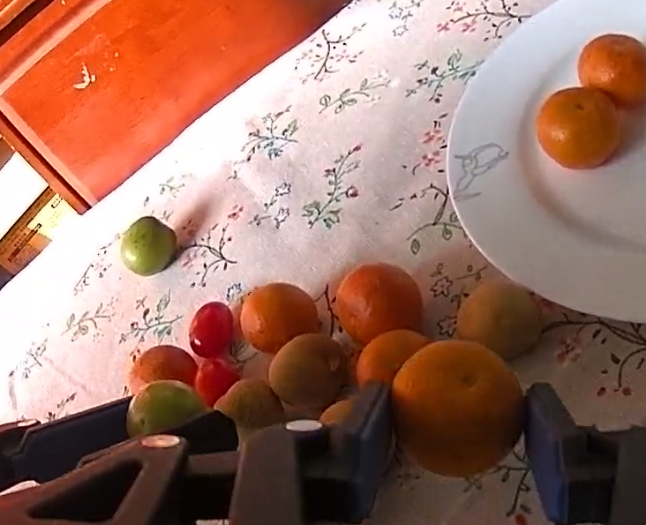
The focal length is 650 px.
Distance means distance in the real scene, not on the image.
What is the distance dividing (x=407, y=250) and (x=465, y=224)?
0.037 m

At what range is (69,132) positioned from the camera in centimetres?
43.4

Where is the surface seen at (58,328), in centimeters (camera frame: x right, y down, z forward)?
(-16.5, 4.1, 38.4)

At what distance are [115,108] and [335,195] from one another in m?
0.205

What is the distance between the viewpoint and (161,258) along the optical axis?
354 mm

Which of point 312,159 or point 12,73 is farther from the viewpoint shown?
point 12,73

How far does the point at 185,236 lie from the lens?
1.219 feet

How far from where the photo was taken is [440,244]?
0.267 meters

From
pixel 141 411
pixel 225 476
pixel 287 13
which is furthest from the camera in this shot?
pixel 287 13

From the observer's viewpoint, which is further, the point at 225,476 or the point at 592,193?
the point at 592,193

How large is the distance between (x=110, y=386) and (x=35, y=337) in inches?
4.05

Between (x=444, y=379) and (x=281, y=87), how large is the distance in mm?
318

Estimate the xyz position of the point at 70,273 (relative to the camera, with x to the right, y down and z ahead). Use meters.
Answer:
(-0.171, 0.008, 0.420)

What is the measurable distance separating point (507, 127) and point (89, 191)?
31.9 centimetres

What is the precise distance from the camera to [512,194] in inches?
9.71

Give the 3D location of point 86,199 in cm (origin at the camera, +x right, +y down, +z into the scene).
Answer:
(-18.0, -4.5, 47.4)

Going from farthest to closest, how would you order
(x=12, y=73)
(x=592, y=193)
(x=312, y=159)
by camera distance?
1. (x=12, y=73)
2. (x=312, y=159)
3. (x=592, y=193)

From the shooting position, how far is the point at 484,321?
8.26 inches

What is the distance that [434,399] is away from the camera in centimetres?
12.9

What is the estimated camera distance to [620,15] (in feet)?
0.898

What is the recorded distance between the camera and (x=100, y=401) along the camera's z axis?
323 millimetres

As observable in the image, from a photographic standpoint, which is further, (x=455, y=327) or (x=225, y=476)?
(x=455, y=327)

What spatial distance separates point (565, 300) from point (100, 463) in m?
0.160
